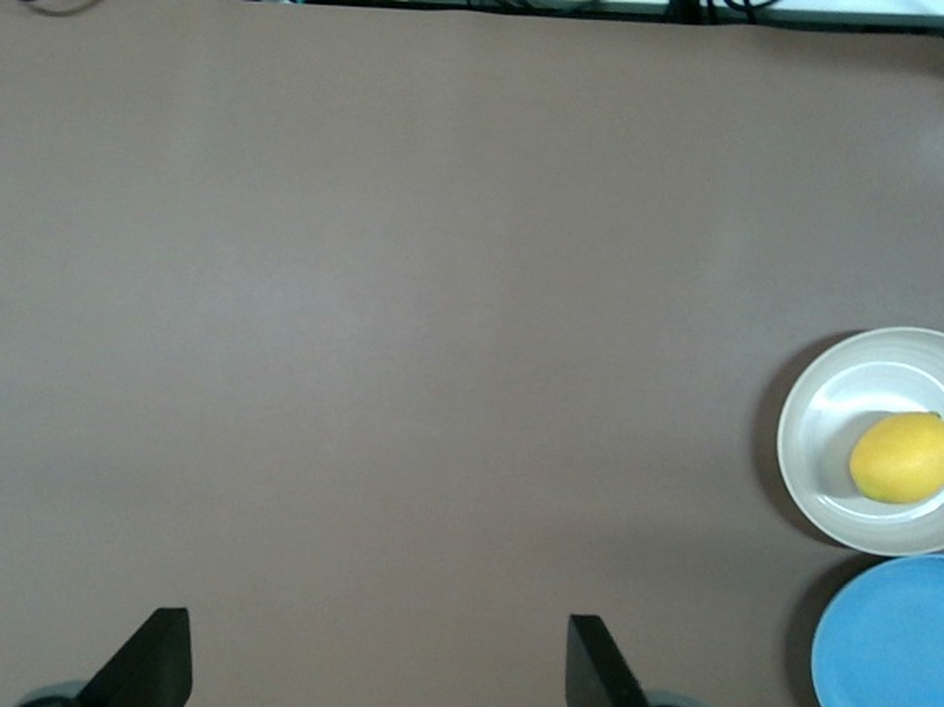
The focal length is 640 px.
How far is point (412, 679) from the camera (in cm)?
61.6
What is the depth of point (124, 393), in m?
0.634
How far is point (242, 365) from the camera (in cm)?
62.2
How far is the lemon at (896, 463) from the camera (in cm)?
52.5
